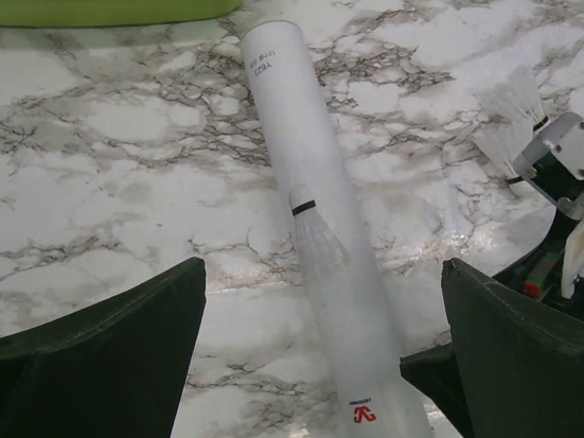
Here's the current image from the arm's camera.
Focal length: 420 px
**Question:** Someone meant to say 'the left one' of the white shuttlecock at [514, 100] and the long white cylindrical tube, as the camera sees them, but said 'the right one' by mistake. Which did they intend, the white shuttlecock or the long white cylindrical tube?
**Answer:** the long white cylindrical tube

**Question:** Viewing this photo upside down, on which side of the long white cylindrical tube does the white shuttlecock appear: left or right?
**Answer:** left

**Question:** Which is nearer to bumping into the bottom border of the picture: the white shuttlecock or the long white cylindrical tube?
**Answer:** the long white cylindrical tube

